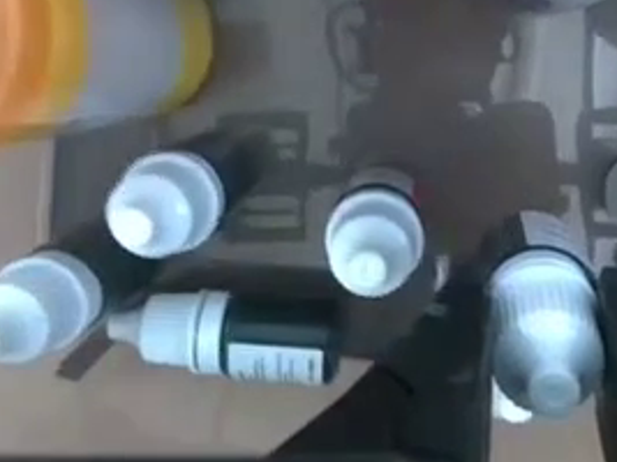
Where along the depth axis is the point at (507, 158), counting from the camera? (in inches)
Around 6.6 inches
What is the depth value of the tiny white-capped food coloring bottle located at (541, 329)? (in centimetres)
Around 9.3 centimetres
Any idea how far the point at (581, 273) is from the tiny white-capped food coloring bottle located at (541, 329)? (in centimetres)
Around 1.4 centimetres
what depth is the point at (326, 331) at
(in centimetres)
Around 16.0 centimetres
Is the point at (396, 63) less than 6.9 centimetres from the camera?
No
